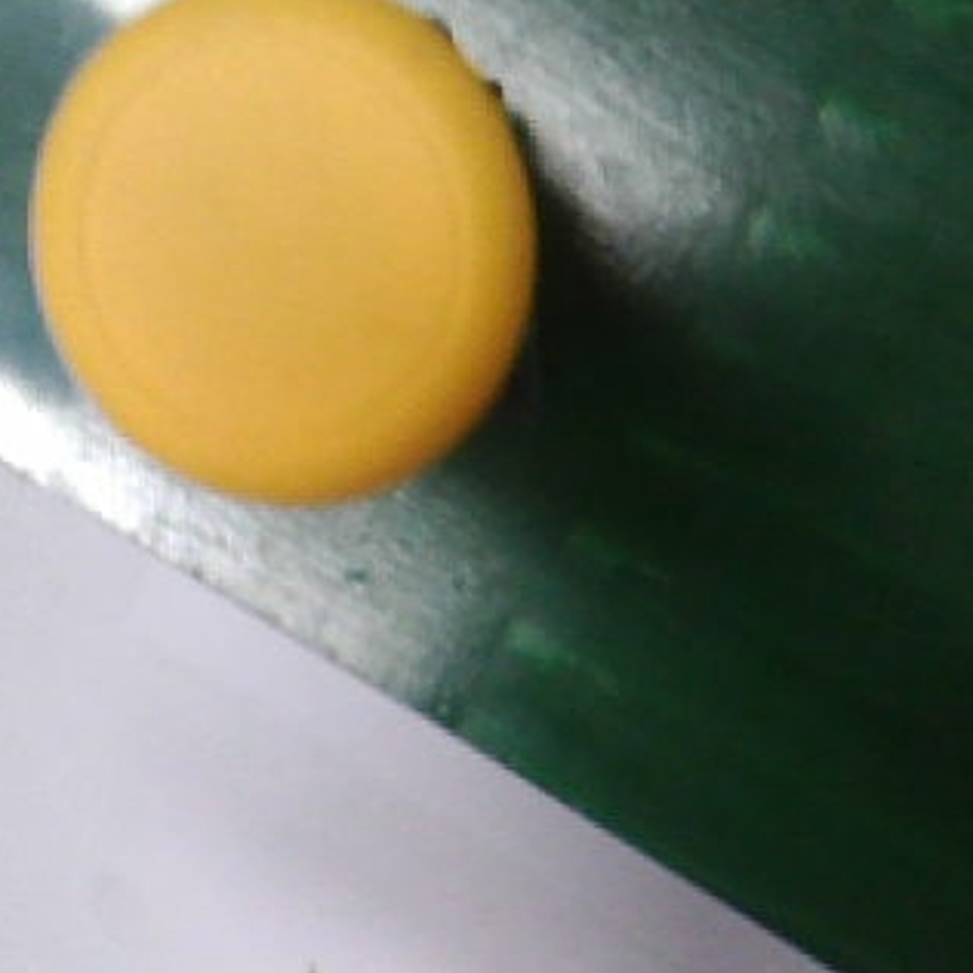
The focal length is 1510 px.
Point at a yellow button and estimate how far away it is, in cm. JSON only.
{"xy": [287, 226], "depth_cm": 11.8}
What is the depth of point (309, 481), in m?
0.123
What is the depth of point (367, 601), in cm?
19.7
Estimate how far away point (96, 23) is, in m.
0.185
